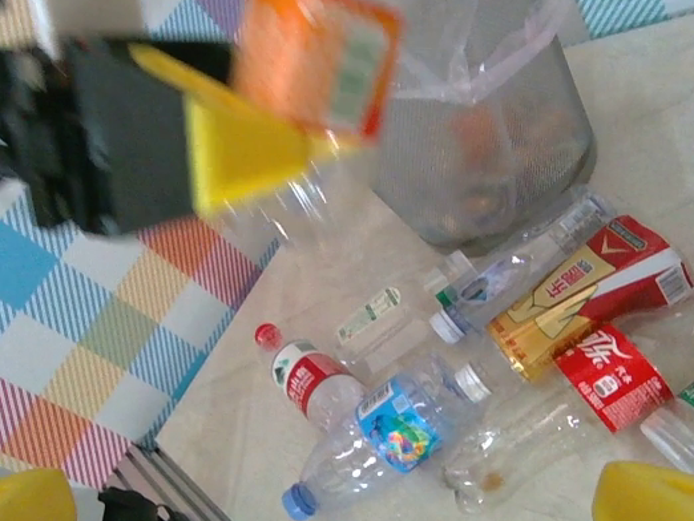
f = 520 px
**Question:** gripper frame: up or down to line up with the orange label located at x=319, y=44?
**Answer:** Up.

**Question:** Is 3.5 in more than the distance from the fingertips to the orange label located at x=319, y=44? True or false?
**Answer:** False.

